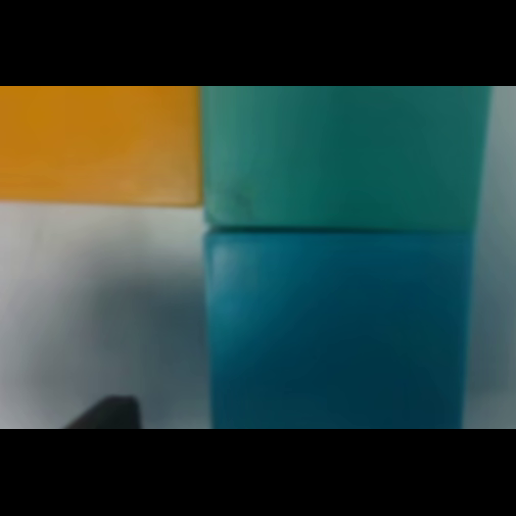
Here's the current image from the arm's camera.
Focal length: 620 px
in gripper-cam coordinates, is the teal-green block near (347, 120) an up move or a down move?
up

